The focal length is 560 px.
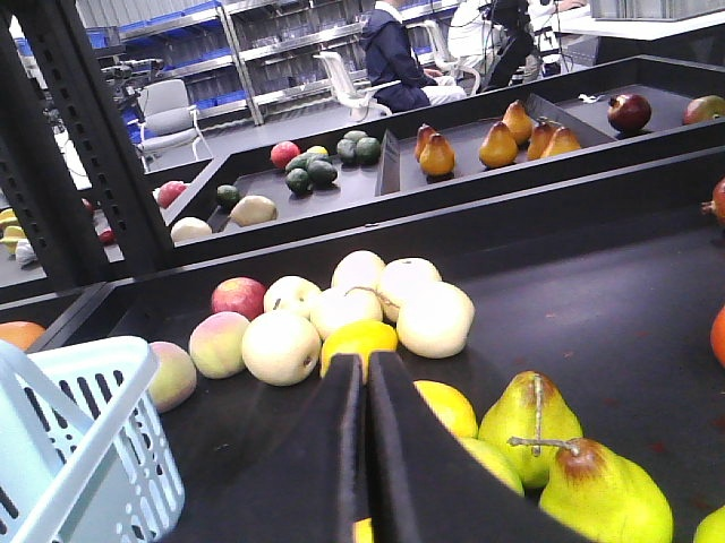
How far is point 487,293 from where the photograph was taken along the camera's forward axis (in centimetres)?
70.7

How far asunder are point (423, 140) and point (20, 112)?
2.462 feet

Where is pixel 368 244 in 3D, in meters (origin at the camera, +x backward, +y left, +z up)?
(-0.819, -0.013, 0.013)

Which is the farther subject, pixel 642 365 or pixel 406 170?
pixel 406 170

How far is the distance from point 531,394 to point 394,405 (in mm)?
338

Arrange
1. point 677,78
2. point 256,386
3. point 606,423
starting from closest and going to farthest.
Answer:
point 606,423, point 256,386, point 677,78

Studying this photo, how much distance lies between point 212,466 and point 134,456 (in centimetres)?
13.9

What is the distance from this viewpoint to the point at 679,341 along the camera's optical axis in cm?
53.9

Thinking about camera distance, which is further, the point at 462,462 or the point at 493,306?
the point at 493,306

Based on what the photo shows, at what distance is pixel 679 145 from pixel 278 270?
2.108 ft

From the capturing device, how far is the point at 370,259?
72.5 cm

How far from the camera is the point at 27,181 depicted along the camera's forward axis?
836mm

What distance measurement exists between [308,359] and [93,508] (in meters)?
0.283

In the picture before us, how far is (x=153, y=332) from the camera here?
840 millimetres

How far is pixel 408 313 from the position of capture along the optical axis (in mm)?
589

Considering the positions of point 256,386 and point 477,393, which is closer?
point 477,393

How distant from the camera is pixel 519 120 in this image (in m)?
1.212

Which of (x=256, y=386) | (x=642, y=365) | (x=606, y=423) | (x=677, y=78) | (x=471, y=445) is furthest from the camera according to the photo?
(x=677, y=78)

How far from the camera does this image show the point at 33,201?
2.760ft

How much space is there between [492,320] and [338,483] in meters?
0.600

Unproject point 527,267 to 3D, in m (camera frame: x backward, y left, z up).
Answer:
(-0.745, -0.222, -0.018)

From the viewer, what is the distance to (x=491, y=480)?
0.073 m

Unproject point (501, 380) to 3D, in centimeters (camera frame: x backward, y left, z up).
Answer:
(-54.8, -13.8, -12.4)
